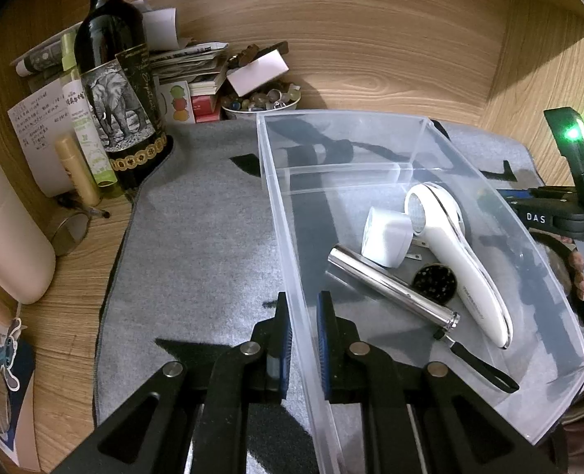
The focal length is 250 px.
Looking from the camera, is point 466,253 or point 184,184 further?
point 184,184

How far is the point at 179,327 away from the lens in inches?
6.07

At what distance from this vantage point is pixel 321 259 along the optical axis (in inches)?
7.50

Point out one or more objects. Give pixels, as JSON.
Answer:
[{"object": "clear plastic bin", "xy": [388, 117]}]

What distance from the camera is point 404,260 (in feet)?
0.62

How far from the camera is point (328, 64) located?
1.073 ft

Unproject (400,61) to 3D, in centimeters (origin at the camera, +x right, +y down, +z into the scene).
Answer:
(17.9, -29.6, 32.3)

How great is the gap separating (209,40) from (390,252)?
0.37 m

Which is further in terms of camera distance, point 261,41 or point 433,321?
point 261,41

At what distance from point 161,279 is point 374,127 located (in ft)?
0.73

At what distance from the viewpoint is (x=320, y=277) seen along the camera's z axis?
18.1 cm

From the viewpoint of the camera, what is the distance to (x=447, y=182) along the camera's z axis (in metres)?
0.19

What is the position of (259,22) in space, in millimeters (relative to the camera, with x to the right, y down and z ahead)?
(-51, -306, 263)

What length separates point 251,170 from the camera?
25.5 centimetres

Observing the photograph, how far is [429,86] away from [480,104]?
0.15 meters

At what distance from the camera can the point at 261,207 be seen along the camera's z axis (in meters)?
0.22

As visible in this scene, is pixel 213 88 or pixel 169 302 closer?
pixel 169 302

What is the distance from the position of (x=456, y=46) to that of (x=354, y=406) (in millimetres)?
541
